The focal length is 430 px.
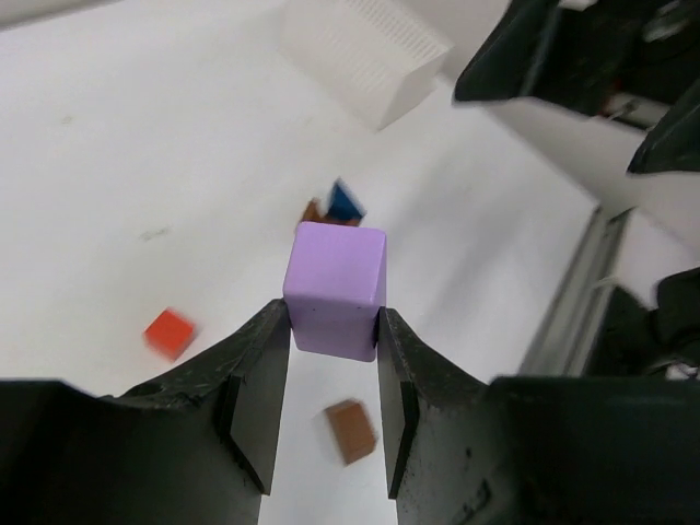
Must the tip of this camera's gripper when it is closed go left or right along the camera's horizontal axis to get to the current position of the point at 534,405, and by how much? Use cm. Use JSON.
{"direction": "right", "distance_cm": 2.0}

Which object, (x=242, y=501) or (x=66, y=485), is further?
(x=242, y=501)

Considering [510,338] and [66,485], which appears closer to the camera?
[66,485]

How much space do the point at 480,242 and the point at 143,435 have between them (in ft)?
1.841

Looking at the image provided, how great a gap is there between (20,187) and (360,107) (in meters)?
0.407

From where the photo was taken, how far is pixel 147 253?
409 mm

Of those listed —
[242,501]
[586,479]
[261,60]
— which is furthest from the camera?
[261,60]

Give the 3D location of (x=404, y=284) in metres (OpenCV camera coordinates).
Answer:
(0.062, 0.021, 0.494)

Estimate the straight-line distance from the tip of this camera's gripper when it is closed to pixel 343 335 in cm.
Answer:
0.9

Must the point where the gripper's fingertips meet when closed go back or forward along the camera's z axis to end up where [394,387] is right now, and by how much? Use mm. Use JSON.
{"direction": "back", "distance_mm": 59}

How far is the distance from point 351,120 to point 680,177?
517 millimetres

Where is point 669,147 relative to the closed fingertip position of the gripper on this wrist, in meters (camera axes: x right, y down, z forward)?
(0.125, -0.061, 0.009)

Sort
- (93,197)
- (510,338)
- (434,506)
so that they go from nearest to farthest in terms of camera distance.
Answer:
(434,506) → (93,197) → (510,338)

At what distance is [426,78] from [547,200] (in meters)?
0.266

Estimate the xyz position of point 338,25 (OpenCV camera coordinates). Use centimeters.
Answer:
(-1.4, -30.4, 53.8)

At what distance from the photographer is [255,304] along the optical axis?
0.422 m

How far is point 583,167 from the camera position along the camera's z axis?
73.4cm

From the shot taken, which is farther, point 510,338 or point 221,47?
point 221,47

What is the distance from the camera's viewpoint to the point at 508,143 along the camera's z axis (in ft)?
2.303

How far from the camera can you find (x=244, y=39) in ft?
1.984

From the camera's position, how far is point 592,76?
0.741 ft

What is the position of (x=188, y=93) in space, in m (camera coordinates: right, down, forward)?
(-0.197, -0.212, 0.522)

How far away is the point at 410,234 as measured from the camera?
535 millimetres

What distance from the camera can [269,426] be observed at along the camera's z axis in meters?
0.112

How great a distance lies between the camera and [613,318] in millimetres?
563

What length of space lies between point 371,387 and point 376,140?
343 millimetres

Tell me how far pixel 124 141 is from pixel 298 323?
16.22 inches
